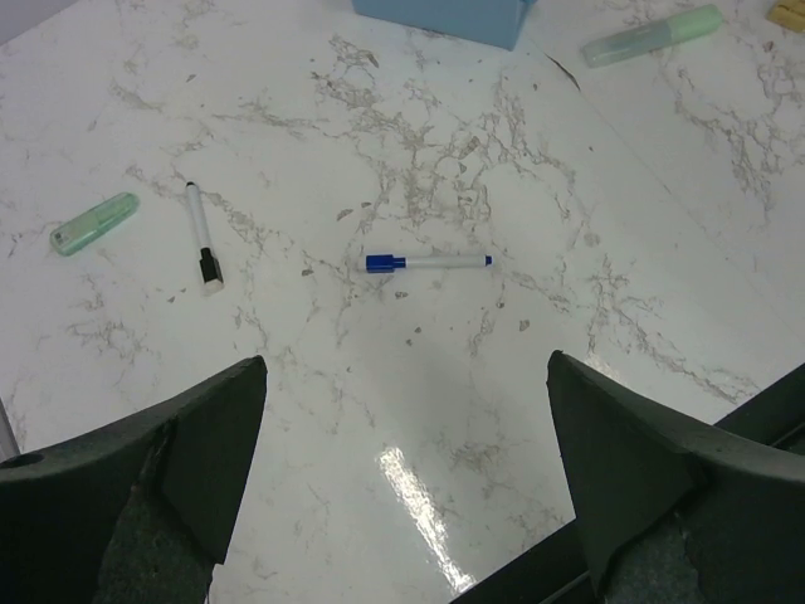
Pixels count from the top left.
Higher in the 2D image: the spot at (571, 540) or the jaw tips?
the jaw tips
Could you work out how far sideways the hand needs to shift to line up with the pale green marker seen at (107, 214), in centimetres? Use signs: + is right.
-27.8
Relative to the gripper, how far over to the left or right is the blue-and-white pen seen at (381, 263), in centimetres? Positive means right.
-2.1
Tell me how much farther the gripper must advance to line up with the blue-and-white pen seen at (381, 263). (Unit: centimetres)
20.9
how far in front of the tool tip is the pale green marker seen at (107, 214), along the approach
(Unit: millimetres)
273
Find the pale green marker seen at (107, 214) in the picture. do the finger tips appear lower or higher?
lower
